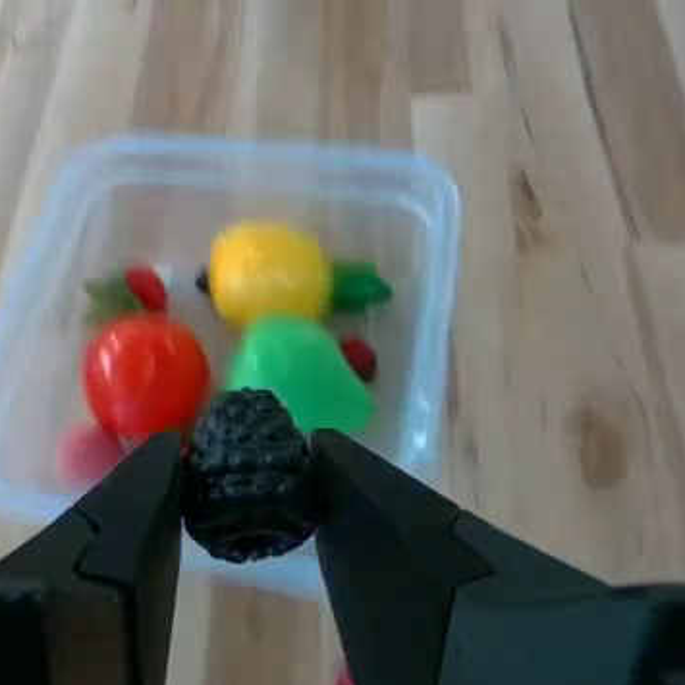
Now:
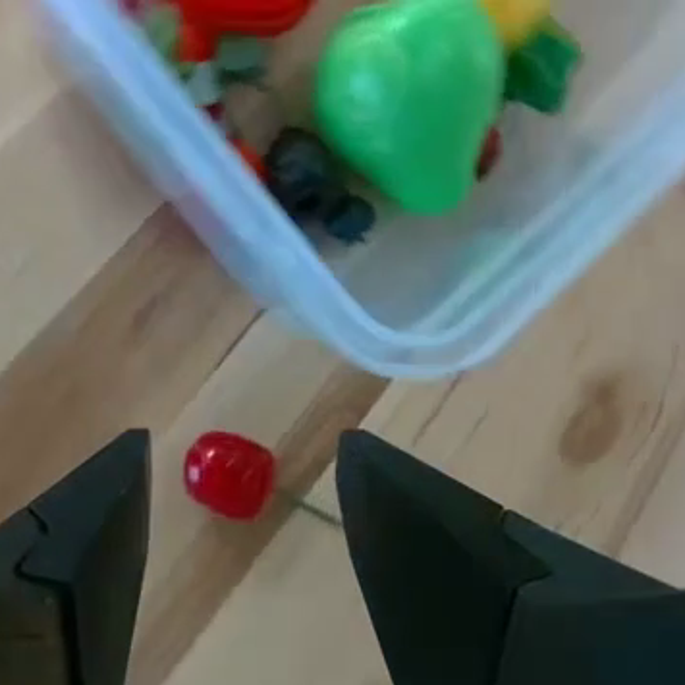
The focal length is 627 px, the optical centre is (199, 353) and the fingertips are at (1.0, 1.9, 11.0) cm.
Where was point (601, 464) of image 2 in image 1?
[630, 474]
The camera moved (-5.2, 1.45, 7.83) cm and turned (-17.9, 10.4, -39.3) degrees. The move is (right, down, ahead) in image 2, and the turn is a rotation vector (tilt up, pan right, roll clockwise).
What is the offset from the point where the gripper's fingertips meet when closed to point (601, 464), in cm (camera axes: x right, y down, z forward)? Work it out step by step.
In image 1: (630, 474)
Lens distortion: small
Without the rotation = (630, 474) rotated by (17.9, -10.4, 39.3) degrees = (380, 464)
Parallax in x = 380 - 601 = -221 px
Pixels from centre = 380 - 199 = 181 px
Depth = (focal length × move right - pixels from centre × move ahead) / parallax = (627 × (-5.2) - 181 × 7.83) / (-221) = (-3260.4 - 1417.23) / (-221) = -4677.63 / (-221) = 21.2 cm
Right of the camera = (x - centre x) × depth / focal length = (601 - 199) × 21.2 / 627 = 13.6 cm
Down from the camera = (y - centre y) × depth / focal length = (464 - 353) × 21.2 / 627 = 3.8 cm
Offset = (right, down, depth) - fingertips = (13.6, 3.8, 21.2) - (1.0, 1.9, 11.0) = (12.6, 1.9, 10.2) cm
Between the fingers? no
